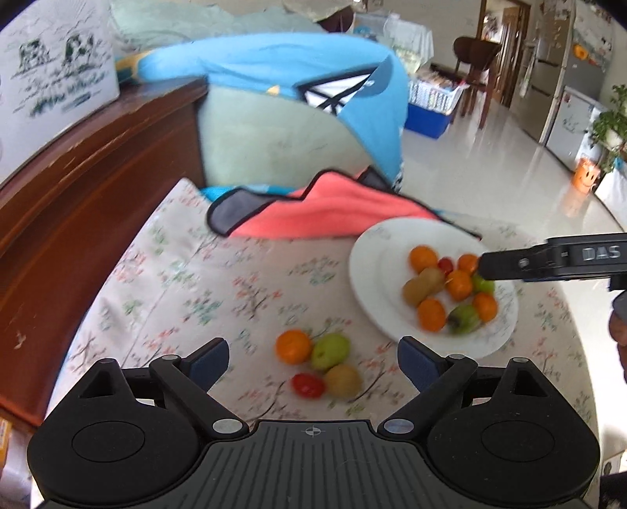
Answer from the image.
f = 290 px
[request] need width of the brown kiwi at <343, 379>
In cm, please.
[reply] 2.9 cm
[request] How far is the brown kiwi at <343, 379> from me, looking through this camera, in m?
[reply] 0.212 m
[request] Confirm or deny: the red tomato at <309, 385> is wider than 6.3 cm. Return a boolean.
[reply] false
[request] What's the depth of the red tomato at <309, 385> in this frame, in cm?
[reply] 21.5 cm
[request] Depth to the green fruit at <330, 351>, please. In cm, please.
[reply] 22.8 cm
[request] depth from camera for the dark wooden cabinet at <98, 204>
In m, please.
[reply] 0.225 m
